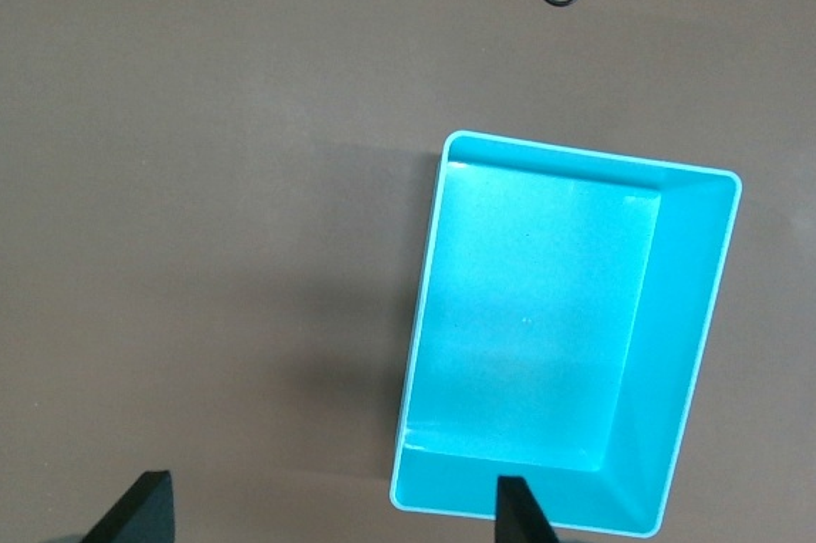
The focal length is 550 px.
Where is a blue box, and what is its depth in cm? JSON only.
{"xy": [573, 269], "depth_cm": 53.9}
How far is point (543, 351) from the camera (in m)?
0.550
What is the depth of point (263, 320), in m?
0.544
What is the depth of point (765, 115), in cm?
52.0
